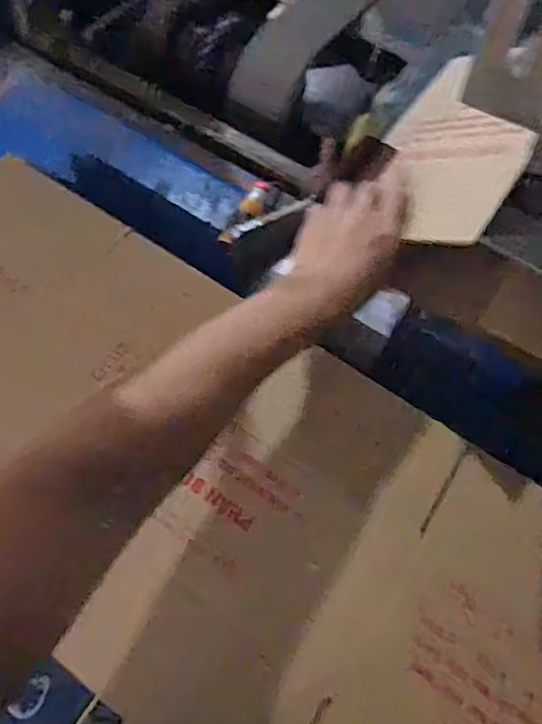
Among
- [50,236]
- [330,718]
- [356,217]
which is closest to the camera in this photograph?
[330,718]

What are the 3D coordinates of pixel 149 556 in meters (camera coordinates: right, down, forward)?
(-0.079, 0.126, 0.382)

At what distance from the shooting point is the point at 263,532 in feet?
1.32

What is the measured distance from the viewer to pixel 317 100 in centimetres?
47.9

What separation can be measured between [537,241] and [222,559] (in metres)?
0.33

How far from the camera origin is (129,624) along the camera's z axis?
367mm

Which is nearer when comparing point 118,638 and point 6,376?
point 118,638

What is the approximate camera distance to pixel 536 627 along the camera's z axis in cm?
38.8

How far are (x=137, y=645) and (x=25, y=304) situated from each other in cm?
27.6

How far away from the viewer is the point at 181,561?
38.7 cm

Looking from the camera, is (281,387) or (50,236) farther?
(50,236)

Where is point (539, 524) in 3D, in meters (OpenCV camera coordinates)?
(0.182, 0.111, 0.414)

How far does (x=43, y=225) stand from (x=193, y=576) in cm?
31.1

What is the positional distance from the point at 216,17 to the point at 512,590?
0.64 m

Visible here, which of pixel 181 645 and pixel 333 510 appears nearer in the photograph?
pixel 181 645

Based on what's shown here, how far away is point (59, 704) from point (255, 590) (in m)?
0.22

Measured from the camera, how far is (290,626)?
0.38m

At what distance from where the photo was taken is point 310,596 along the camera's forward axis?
0.38 metres

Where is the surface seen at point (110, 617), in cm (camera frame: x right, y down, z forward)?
(-10.0, 15.8, 36.6)

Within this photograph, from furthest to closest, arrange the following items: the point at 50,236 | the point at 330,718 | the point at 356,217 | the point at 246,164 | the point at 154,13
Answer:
the point at 154,13 → the point at 246,164 → the point at 50,236 → the point at 356,217 → the point at 330,718

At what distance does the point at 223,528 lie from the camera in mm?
399

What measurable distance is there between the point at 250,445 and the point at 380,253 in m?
0.16

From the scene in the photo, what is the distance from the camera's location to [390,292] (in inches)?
20.03
